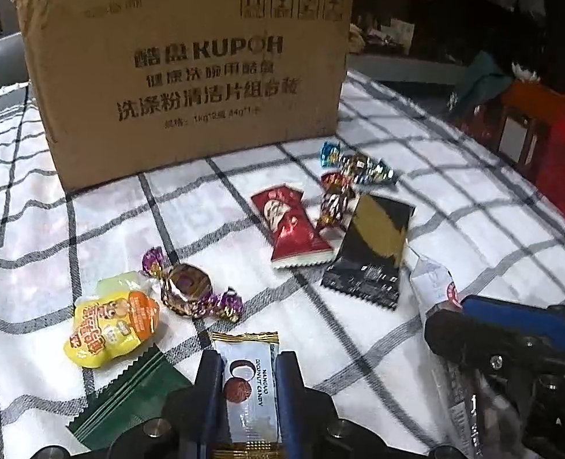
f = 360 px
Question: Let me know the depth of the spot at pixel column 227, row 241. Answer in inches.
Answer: Approximately 7.9 in

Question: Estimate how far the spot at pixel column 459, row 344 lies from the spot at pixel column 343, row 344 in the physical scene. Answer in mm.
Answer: Approximately 60 mm

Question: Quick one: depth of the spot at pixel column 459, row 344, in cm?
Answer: Approximately 10.9 cm

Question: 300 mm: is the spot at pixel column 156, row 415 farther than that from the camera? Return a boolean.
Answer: False

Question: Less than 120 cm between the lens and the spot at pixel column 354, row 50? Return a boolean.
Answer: False

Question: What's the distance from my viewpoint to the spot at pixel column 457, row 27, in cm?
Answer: Approximately 247.5 cm

